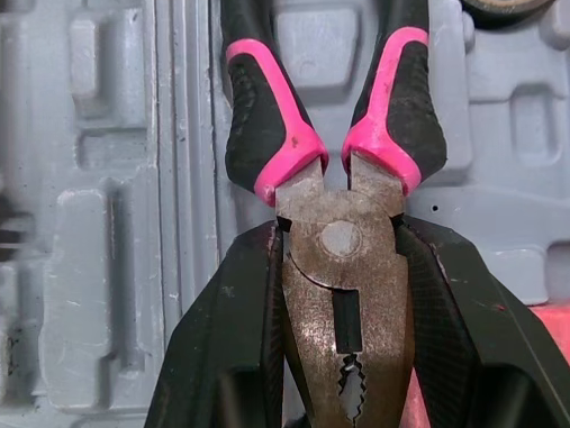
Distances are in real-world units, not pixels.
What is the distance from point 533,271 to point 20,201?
15.2 cm

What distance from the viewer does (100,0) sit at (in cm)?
13.8

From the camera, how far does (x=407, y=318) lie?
82 mm

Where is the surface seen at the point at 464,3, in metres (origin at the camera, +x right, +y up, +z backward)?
(0.053, 0.062, -0.126)

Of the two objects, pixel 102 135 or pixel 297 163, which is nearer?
pixel 297 163

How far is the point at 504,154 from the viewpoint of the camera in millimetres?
127

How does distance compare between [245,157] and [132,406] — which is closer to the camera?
[245,157]

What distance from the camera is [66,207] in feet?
0.42

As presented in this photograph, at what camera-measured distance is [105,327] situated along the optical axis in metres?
0.13

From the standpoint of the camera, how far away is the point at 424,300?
0.08 m

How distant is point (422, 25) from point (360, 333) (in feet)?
0.24

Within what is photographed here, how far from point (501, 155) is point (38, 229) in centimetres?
14.0

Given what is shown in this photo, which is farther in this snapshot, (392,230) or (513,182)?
(513,182)

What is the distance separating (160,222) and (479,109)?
9.8 cm

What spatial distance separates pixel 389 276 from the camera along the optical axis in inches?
3.27

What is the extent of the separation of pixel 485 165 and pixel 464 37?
3.9 centimetres

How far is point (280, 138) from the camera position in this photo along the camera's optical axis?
0.09 metres

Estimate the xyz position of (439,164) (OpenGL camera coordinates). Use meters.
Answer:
(0.032, 0.010, -0.091)

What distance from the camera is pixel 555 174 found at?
124 mm

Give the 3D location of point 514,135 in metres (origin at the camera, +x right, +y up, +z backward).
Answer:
(0.068, 0.023, -0.127)

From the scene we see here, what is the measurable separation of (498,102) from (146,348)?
0.403 feet
